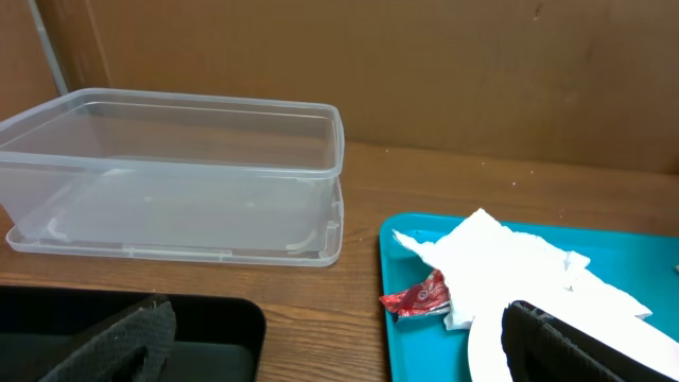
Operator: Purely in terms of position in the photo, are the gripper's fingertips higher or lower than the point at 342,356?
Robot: Higher.
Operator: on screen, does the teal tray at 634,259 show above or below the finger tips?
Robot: Above.
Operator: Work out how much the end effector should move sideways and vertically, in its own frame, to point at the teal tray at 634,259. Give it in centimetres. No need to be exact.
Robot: Right 33 centimetres, down 17 centimetres.
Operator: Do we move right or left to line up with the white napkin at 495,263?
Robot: Right.
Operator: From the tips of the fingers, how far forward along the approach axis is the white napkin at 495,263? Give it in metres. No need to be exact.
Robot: 0.20 metres.
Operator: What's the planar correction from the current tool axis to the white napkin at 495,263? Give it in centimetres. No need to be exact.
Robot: Right 15 centimetres, down 14 centimetres.
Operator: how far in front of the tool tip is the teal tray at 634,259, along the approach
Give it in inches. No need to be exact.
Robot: 10 inches.
